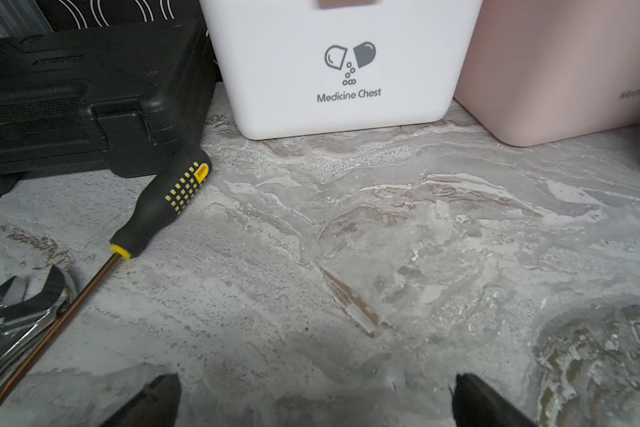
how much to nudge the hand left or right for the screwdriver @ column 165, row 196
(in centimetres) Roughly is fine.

left by 11 cm

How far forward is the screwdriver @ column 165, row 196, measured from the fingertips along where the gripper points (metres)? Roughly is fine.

0.13 m

